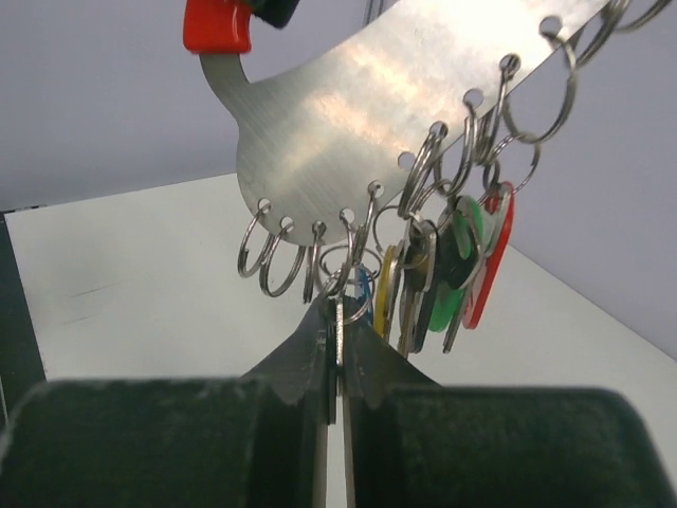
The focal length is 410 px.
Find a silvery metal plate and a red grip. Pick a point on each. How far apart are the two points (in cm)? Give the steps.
Silvery metal plate: pixel (328, 126), depth ≈ 10.9 cm
Red grip: pixel (215, 23), depth ≈ 11.1 cm
Difference in the image plane ≈ 4.2 cm
Depth difference = 11.1 - 10.9 = 0.2 cm
Distance = √(difference in the image plane² + depth difference²) = √(4.2² + 0.2²) = 4.2 cm
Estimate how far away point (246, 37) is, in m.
0.112
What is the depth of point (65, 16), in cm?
56.4
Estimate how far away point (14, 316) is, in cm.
45.9
